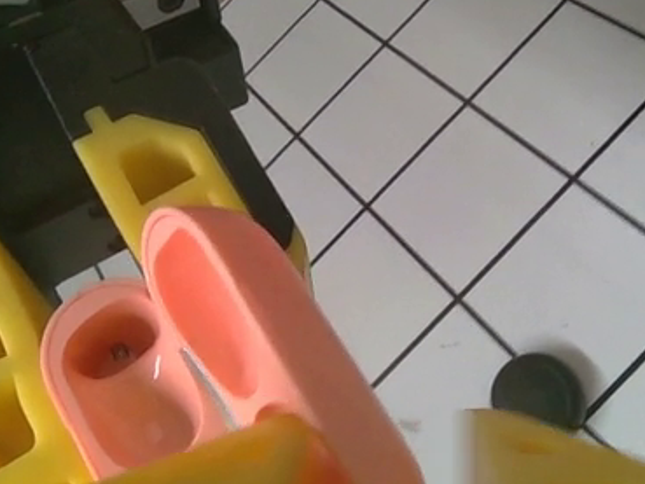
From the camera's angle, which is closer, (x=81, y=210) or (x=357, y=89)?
(x=81, y=210)

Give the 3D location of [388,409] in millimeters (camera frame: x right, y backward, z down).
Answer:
(40, -412, 98)

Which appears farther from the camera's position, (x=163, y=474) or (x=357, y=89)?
(x=357, y=89)

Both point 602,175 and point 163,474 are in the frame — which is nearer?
point 163,474

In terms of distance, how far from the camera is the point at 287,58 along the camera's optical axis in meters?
0.584

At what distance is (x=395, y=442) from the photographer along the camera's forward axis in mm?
88

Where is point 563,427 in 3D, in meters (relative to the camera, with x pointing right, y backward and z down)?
(0.121, -0.344, 0.093)

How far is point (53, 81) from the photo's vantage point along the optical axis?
0.394ft

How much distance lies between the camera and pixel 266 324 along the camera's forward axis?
3.45 inches

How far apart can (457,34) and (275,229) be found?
0.421m

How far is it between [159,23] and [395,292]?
0.321m

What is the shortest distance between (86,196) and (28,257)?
0.014 m

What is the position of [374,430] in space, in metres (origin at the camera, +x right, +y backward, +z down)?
(0.007, -0.088, 0.023)

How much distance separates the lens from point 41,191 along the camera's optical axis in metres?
0.125

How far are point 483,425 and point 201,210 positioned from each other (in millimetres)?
46

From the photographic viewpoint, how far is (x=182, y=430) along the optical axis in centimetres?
10.9

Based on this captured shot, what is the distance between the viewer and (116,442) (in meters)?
0.103

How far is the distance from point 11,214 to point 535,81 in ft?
1.281

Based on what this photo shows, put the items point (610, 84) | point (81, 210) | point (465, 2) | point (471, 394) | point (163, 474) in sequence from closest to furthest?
1. point (163, 474)
2. point (81, 210)
3. point (471, 394)
4. point (610, 84)
5. point (465, 2)

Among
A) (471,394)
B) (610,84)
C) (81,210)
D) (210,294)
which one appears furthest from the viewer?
(610,84)

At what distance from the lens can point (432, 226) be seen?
0.444 meters

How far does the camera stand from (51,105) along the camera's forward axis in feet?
0.402
